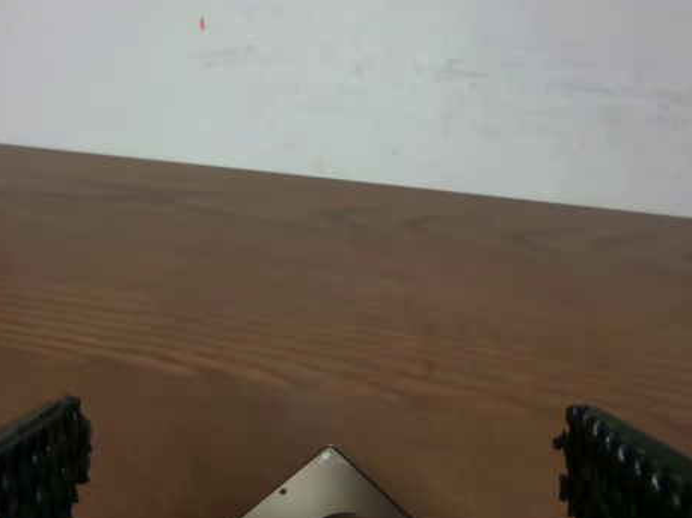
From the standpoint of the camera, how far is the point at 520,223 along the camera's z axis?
558 mm

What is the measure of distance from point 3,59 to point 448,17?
0.518m

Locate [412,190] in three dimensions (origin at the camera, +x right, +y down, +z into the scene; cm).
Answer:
(8.1, -8.5, 60.8)

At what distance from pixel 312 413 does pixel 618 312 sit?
289 millimetres

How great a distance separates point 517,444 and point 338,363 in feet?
0.409

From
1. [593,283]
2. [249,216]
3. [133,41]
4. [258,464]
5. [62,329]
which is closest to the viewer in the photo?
[258,464]

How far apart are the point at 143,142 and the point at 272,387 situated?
425 mm

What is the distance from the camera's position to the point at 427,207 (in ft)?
1.882

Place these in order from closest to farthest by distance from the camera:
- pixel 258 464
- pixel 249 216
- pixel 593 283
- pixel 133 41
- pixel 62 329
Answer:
pixel 258 464 → pixel 62 329 → pixel 593 283 → pixel 249 216 → pixel 133 41

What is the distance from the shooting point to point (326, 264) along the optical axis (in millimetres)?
449

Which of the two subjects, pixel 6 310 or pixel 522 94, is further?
pixel 522 94

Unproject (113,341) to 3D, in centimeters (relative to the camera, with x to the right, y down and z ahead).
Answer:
(-16.3, 5.8, 34.0)

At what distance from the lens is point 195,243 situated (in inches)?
18.06

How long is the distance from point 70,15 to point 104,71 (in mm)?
66

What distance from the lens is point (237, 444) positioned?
279 mm

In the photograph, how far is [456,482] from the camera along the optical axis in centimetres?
27.4

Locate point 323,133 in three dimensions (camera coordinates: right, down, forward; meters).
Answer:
(-0.027, -0.151, 0.589)

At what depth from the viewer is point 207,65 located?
55.7 cm

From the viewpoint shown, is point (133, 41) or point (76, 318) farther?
point (133, 41)

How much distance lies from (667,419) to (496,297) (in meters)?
0.150

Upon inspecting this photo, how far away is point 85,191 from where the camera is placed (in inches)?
20.80

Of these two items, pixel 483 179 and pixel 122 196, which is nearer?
pixel 122 196

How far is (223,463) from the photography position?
0.882 ft
